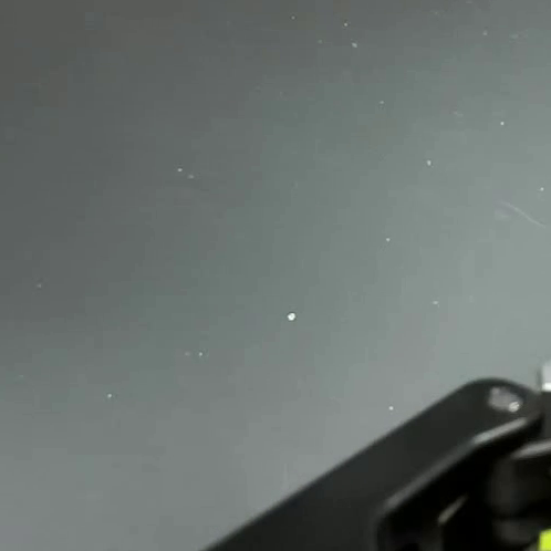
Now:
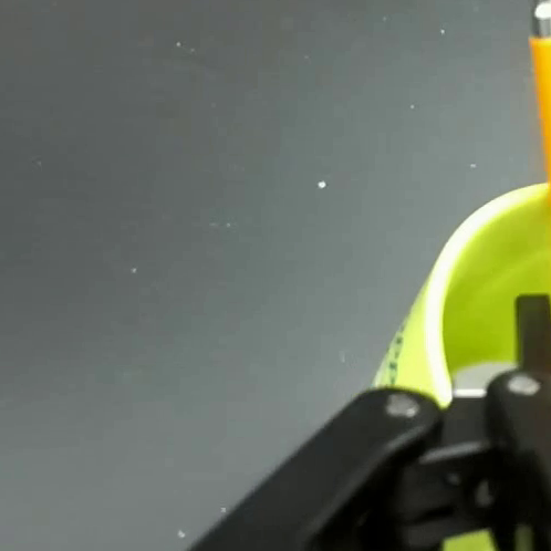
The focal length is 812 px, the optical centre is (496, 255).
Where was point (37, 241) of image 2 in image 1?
[27, 361]
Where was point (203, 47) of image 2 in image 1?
[202, 171]
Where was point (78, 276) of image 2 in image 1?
[58, 397]
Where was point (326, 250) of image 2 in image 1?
[285, 382]
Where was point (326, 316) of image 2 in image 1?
[276, 448]
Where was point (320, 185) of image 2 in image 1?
[289, 316]
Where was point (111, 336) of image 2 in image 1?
[80, 457]
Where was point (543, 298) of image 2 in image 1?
moved
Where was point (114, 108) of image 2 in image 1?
[112, 232]
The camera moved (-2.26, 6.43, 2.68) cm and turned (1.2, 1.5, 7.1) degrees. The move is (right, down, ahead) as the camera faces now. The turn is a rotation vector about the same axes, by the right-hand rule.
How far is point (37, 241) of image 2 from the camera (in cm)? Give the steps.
Same point in image 1: (27, 361)
Lens distortion: small
Corrected for the turn = (27, 361) rotated by (-1.2, -1.5, -7.1) degrees = (15, 440)
Disparity in y = 440 - 241 = 199 px
Pixels from centre = 440 - 255 = 185 px
Depth = (focal length * move down - pixels from centre * move ahead) / disparity = (812 * 6.43 - 185 * 2.68) / 199 = (5221.16 - 495.8) / 199 = 4725.36 / 199 = 23.7 cm
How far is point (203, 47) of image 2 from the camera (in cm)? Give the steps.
Same point in image 1: (202, 171)
Lens distortion: small
Corrected for the turn = (202, 171) rotated by (-1.2, -1.5, -7.1) degrees = (171, 226)
Disparity in y = 226 - 47 = 179 px
Pixels from centre = 226 - 255 = -29 px
Depth = (focal length * move down - pixels from centre * move ahead) / disparity = (812 * 6.43 - (-29) * 2.68) / 179 = (5221.16 - (-77.72)) / 179 = 5298.88 / 179 = 29.6 cm
